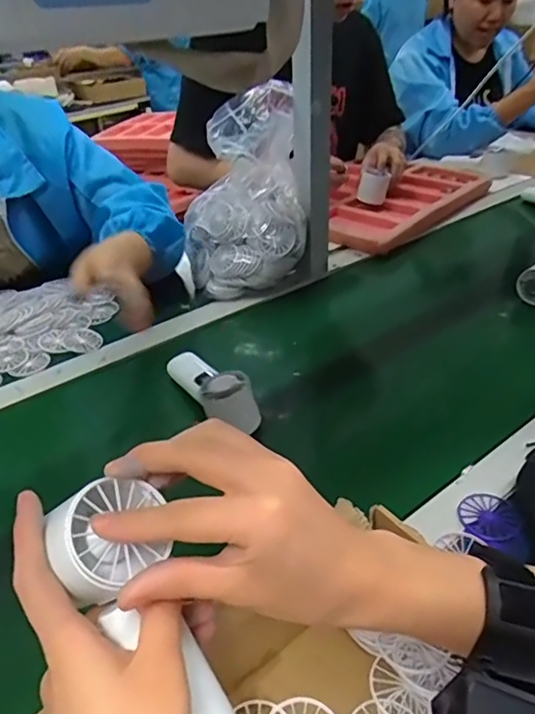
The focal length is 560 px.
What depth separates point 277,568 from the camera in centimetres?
25.3

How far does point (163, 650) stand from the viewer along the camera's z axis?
0.255 m

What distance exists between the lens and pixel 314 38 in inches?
26.85

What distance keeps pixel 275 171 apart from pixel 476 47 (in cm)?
97.6

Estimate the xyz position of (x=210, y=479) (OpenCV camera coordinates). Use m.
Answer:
(-0.027, 0.058, 0.265)

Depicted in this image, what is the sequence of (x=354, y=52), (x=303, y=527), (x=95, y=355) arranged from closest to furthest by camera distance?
(x=303, y=527) < (x=95, y=355) < (x=354, y=52)

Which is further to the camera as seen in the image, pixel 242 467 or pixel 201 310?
pixel 201 310

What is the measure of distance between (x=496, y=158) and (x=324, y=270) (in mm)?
690

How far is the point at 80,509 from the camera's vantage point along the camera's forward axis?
263mm

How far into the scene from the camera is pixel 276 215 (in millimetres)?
785

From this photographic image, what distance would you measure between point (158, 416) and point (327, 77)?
21.84 inches

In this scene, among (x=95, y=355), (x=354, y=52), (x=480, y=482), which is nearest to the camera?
(x=480, y=482)

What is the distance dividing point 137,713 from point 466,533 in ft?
1.071

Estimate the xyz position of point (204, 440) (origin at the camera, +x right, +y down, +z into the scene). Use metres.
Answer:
(-0.030, 0.040, 0.271)

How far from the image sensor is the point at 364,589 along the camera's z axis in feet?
0.895

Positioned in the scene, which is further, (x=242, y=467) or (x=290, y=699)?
(x=290, y=699)

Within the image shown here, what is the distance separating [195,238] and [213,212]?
0.050 meters

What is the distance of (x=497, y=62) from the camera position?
4.867 ft

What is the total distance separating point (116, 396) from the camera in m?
0.895

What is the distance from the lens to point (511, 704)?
0.257 metres

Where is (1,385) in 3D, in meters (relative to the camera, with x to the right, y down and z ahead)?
(-0.327, 0.036, 0.687)

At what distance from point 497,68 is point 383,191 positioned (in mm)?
714

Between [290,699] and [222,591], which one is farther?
[290,699]
